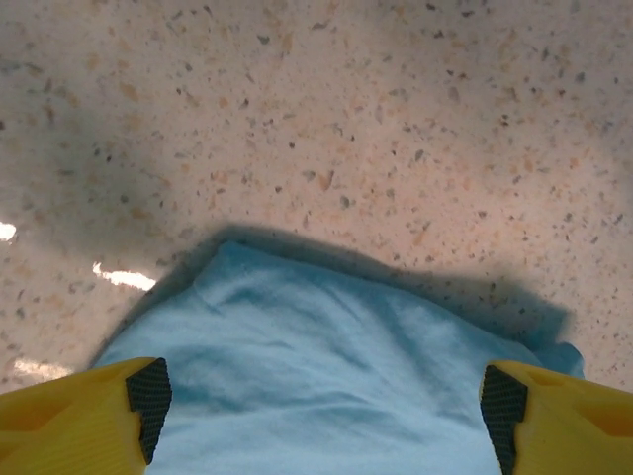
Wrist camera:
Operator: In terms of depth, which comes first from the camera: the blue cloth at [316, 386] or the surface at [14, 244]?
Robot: surface at [14, 244]
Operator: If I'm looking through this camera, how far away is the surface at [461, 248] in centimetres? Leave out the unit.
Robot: 13.8
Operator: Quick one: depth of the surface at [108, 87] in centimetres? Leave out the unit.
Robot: 8.6
